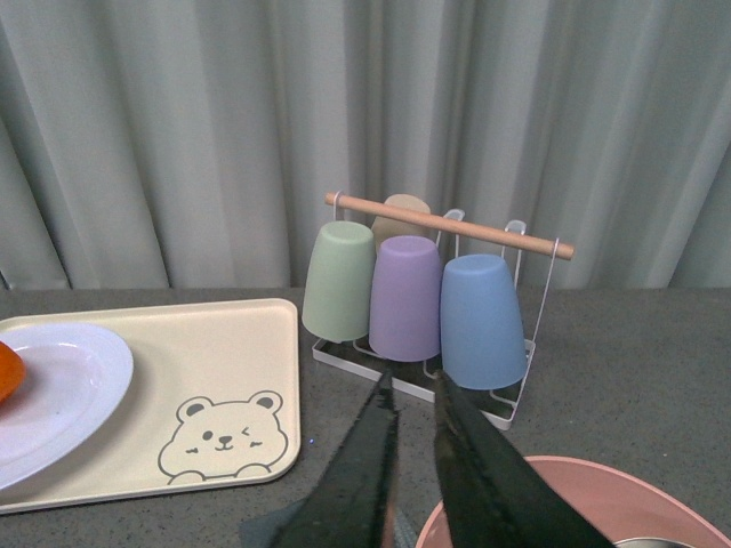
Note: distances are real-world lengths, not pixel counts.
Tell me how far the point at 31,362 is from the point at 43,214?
0.210 metres

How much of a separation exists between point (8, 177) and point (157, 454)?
400 mm

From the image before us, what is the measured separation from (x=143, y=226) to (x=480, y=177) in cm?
45.0

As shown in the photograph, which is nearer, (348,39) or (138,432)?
(138,432)

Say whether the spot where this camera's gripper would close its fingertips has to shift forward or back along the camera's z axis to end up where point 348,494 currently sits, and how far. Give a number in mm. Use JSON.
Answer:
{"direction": "back", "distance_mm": 35}

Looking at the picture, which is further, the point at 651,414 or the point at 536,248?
the point at 651,414

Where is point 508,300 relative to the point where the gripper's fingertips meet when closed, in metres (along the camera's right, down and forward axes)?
(0.113, -0.004, 0.284)

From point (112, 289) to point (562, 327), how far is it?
0.614m

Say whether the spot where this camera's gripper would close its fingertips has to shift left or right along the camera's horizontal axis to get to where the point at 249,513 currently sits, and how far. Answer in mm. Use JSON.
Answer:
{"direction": "left", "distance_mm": 101}

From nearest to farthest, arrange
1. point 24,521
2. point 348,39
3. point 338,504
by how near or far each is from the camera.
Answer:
point 338,504 < point 24,521 < point 348,39

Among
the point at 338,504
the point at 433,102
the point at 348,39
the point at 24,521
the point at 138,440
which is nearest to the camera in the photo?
the point at 338,504

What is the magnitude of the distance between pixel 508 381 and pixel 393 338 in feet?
0.357

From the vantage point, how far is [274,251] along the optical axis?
2.074 feet

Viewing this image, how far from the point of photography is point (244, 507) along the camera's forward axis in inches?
14.36

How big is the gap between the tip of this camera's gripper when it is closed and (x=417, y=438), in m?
0.350

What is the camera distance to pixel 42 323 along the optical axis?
572 millimetres

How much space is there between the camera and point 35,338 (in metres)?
0.518

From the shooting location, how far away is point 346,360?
0.510m

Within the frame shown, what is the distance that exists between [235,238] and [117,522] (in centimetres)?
35.5

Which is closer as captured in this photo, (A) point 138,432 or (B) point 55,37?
(A) point 138,432

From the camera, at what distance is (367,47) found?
0.524m

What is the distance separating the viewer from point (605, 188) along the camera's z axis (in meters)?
0.595

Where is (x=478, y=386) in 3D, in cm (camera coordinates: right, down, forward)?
(9.8, 9.4, 39.9)

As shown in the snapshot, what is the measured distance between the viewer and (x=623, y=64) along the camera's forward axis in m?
0.520

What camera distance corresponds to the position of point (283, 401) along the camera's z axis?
1.513 feet

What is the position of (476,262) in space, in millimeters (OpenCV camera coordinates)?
(95, -15, 391)

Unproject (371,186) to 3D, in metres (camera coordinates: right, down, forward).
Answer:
(0.007, -0.126, 0.616)
